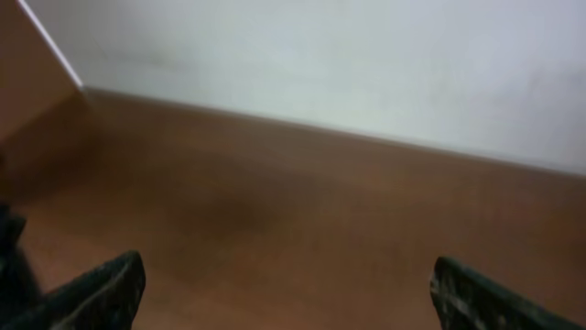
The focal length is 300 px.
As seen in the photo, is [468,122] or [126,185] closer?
[468,122]

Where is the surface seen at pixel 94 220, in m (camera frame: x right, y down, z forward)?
(-0.392, 0.114, 0.590)

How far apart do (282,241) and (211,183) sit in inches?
8.27

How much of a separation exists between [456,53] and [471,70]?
0.128 ft

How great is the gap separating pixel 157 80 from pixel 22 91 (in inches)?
15.34

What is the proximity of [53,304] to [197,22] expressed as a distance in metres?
0.68

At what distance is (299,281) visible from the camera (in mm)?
464

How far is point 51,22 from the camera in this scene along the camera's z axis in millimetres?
818

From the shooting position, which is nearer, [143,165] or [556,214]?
[556,214]

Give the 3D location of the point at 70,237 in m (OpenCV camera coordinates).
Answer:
(-0.424, 0.143, 0.568)

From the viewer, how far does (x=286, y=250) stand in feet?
1.65

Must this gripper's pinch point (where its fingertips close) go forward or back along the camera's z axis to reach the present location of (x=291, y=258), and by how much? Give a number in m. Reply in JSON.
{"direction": "forward", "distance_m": 0.399}

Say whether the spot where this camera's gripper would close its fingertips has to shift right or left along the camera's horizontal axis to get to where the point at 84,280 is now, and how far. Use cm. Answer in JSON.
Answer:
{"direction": "left", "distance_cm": 5.1}

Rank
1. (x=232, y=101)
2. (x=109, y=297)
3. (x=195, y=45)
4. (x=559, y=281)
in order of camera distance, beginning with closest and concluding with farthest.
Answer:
(x=109, y=297) < (x=559, y=281) < (x=195, y=45) < (x=232, y=101)

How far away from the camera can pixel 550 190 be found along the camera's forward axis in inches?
20.84

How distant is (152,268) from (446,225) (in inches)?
19.99

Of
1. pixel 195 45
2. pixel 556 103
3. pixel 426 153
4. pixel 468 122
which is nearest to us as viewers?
pixel 556 103

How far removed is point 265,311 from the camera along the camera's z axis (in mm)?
439

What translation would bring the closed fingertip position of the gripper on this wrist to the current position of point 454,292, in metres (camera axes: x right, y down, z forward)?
(0.046, 0.002, -0.012)

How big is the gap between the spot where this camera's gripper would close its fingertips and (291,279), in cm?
40.2

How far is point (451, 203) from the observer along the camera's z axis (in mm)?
532

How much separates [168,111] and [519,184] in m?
0.84

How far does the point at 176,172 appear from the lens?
661mm

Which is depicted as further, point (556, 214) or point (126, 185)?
point (126, 185)

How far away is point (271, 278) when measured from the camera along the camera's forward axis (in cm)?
47.4

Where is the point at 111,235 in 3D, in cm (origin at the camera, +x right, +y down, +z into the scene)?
(-34.2, 13.7, 56.3)

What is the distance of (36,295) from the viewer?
204 mm
